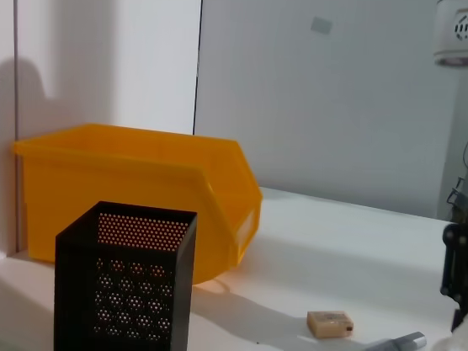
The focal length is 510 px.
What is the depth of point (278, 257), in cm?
56.6
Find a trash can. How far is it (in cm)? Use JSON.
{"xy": [138, 191], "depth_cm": 45.4}
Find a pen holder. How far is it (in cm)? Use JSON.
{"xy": [124, 284], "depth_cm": 29.7}
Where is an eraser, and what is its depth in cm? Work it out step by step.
Location: (331, 322)
Edges: (307, 324), (353, 324)
Size in pixels = 353 - 307 = 46 px
True size ~ 3.6 cm
Distance = focal length * true size / size in pixels = 510 * 3.6 / 46 = 39.9 cm
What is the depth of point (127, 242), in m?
0.366
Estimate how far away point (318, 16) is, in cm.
79.6
